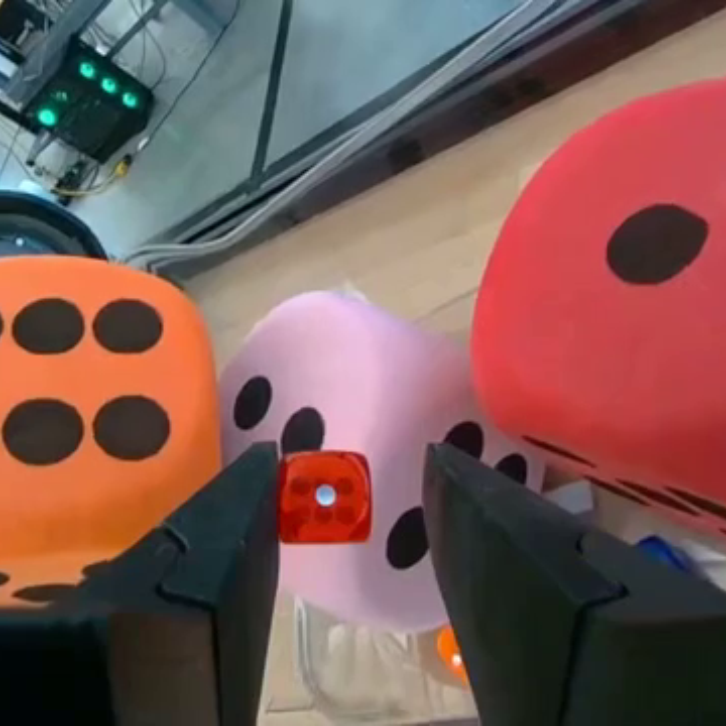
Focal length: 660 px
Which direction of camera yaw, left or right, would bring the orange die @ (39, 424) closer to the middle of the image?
left
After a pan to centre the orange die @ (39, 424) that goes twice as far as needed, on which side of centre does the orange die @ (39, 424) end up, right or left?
right
